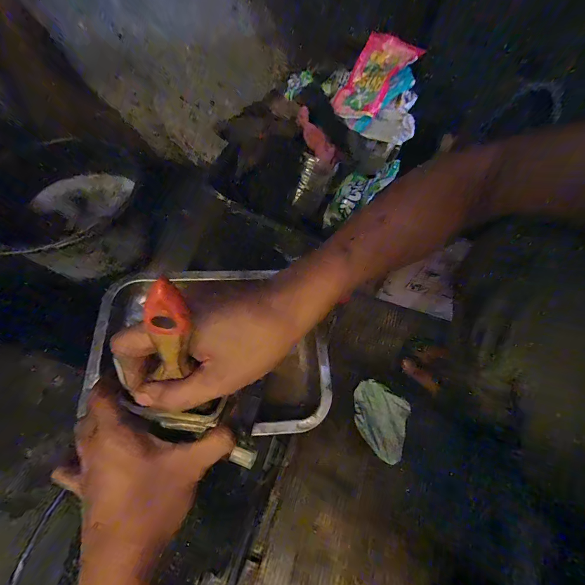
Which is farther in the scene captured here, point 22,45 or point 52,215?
point 52,215

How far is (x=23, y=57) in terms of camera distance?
0.330m

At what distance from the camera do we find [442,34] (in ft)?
1.314

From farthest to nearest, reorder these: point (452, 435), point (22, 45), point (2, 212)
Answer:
point (452, 435) > point (2, 212) > point (22, 45)

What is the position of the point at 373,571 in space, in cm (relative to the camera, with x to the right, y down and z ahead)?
(12.4, 42.5, 45.3)

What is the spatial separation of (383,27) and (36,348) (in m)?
0.697

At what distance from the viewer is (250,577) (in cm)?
42.9

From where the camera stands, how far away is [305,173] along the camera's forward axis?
411 mm

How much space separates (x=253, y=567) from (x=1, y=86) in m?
0.709

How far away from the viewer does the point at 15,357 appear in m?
0.429

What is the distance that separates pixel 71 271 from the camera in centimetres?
48.7

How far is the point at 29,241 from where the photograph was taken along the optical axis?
0.445 metres

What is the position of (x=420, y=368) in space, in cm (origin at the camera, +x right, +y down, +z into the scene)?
(24.1, 14.2, 56.0)

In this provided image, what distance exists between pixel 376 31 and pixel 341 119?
12.7 cm

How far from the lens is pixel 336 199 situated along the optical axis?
43.7 centimetres

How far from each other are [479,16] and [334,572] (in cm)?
77.9

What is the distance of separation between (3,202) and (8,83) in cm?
15.6

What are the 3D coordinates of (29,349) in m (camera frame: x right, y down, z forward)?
(-0.392, 0.085, 0.443)

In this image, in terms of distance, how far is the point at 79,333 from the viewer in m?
0.489

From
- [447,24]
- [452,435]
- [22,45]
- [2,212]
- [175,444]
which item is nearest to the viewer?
[175,444]

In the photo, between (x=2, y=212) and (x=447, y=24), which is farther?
(x=2, y=212)

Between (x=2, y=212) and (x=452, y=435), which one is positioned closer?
(x=2, y=212)

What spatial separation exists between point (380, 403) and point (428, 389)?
0.304 feet
